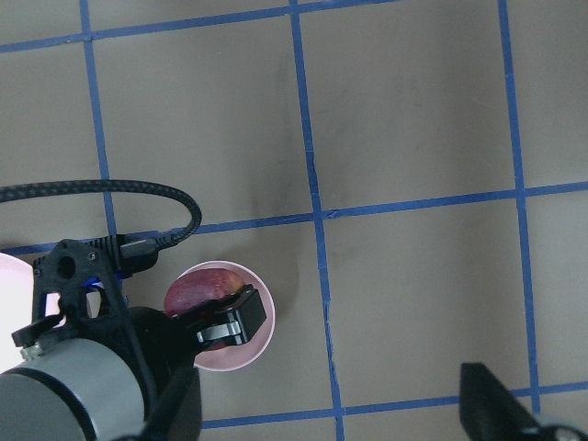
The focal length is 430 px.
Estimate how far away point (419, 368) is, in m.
0.507
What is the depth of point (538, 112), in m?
0.484
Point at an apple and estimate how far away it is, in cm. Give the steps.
Position in the image: (198, 287)
Edge pixels: (164, 301), (234, 274)
Apparent span = sqrt((234 - 164)^2 + (301 - 274)^2) = 75 px
Actual span ≈ 7.2 cm
Depth = focal length * actual span / apparent span = 430 * 7.2 / 75 = 41.3 cm
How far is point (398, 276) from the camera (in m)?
0.500
